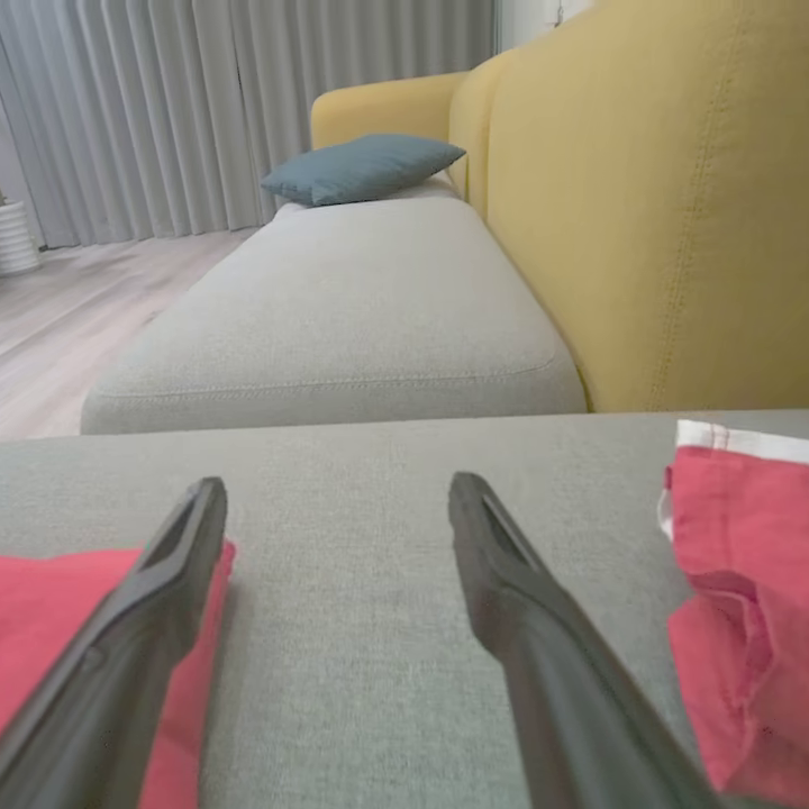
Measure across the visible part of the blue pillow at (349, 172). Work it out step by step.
True size ≈ 52.4 cm
Edges: (277, 194), (450, 144)
Size in pixels = √((450 − 277)² + (194 − 144)²) = 180 px
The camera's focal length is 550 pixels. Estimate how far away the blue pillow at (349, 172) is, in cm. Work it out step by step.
Distance from the camera = focal length × true size / size in pixels = 550 × 52.4 / 180 = 160.1 cm
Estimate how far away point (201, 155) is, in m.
3.427
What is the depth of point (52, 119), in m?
3.416
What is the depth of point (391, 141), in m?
1.623
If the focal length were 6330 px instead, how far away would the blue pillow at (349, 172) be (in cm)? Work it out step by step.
Distance from the camera = focal length × true size / size in pixels = 6330 × 52.4 / 180 = 1842.7 cm
